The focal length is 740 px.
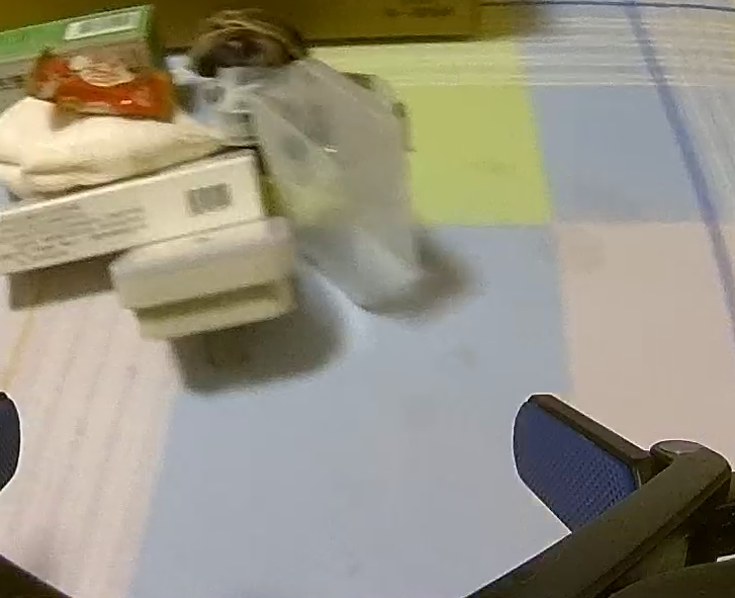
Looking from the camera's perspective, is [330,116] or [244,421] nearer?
[330,116]

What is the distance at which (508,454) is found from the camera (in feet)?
0.855

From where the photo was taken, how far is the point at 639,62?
0.385 m

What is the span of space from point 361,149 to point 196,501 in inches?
5.26

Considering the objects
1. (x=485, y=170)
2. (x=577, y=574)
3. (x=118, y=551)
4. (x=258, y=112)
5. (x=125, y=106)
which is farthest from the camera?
(x=485, y=170)

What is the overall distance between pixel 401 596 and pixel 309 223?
0.466 ft

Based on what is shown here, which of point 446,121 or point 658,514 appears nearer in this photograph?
point 658,514

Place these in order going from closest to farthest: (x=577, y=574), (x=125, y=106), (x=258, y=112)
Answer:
(x=577, y=574) < (x=258, y=112) < (x=125, y=106)

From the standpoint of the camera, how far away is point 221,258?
9.76 inches

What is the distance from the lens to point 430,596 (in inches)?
9.14

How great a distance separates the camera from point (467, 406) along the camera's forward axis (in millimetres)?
273

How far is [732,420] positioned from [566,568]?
22.4 centimetres

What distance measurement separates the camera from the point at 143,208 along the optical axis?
0.967 ft

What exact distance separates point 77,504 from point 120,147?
0.483 feet

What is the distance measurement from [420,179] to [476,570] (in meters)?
0.178

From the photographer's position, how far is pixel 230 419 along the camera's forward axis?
0.901 feet

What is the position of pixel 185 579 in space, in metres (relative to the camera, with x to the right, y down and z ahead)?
(-0.058, 0.096, 0.238)

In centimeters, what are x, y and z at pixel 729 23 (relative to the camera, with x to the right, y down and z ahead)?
(22.6, -15.9, 40.3)

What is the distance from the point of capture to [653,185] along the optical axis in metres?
0.330

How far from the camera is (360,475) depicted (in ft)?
0.852

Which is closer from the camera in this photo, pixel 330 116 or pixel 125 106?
pixel 330 116

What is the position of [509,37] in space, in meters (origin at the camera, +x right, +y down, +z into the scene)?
(0.082, -0.144, 0.402)

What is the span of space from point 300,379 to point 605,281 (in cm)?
12.9
